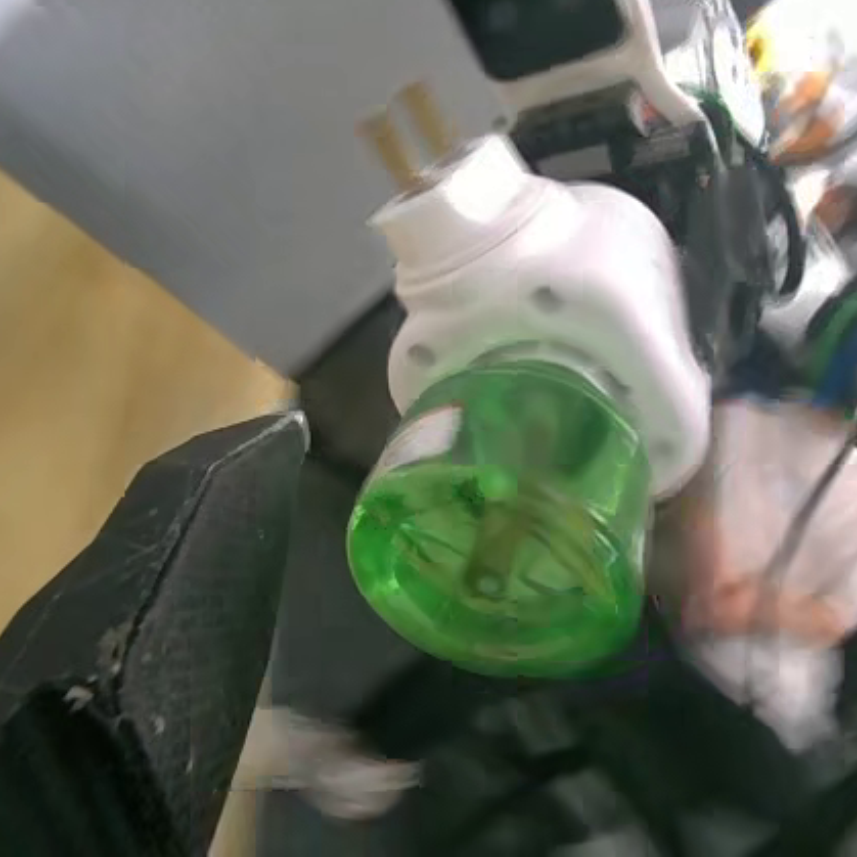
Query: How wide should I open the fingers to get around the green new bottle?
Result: 3.9 centimeters
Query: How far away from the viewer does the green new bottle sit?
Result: 10.4 centimeters
